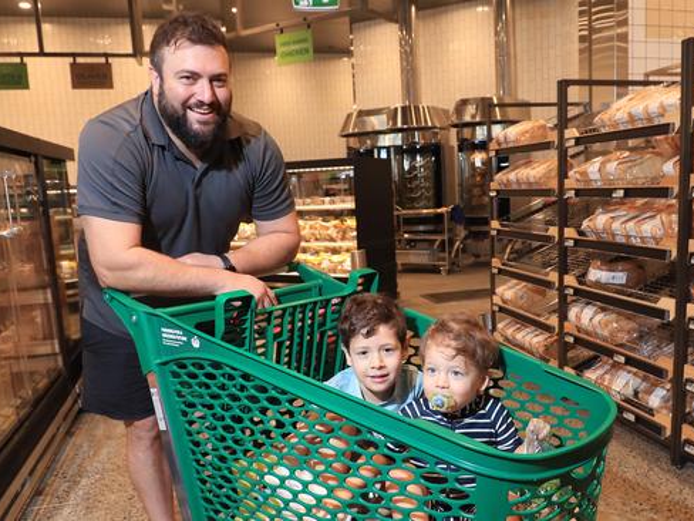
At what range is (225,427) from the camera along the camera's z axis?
1476 millimetres

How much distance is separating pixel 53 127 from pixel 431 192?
240 inches

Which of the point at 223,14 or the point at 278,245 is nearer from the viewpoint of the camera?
the point at 278,245

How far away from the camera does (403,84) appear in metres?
9.27

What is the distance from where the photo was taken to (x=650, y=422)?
9.17ft

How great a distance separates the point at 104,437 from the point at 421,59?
27.6 ft

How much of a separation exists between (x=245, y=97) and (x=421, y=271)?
5451 mm

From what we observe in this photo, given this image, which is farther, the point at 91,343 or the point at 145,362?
the point at 91,343

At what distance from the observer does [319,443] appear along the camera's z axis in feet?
3.04

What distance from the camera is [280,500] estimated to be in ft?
3.27

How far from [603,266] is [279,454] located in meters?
2.71

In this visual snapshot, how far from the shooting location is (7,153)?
312 centimetres

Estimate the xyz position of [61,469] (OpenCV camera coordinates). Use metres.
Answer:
(-1.40, 1.02, 3.00)

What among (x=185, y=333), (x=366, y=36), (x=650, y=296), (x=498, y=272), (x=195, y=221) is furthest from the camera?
(x=366, y=36)

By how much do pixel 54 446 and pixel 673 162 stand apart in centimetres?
338

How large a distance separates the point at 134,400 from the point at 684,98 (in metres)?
2.42

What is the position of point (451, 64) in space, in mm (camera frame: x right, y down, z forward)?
(1729, -3226, 9705)

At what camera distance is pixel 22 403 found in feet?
9.88

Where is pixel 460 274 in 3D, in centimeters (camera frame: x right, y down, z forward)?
(161, 19, 836)

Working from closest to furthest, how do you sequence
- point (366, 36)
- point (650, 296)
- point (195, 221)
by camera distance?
point (195, 221) → point (650, 296) → point (366, 36)

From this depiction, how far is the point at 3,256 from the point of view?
3167mm

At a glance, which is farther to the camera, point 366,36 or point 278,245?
point 366,36

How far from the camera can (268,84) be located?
38.9 feet
